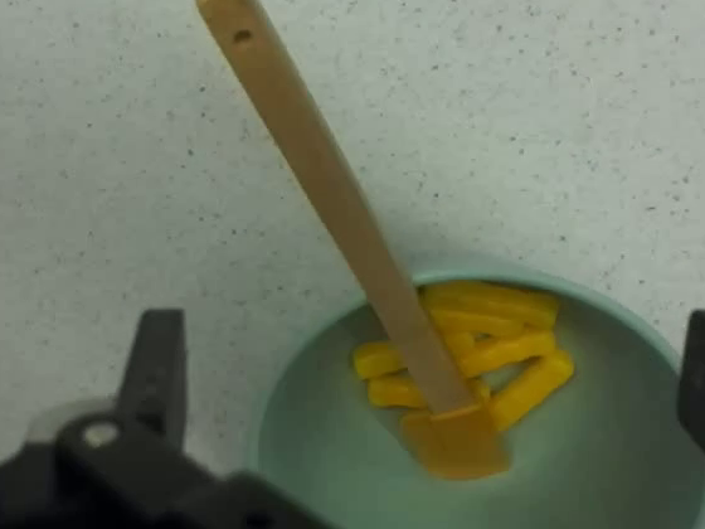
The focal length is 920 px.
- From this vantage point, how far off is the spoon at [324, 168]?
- 25.6 centimetres
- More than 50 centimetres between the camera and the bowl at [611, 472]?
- No
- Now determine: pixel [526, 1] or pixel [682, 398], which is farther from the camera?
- Pixel [526, 1]
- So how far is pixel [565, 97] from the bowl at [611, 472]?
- 15.4 centimetres
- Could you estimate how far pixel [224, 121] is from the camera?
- 38.5 centimetres
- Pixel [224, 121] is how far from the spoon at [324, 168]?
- 14.1 centimetres
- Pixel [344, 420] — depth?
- 41.0 centimetres
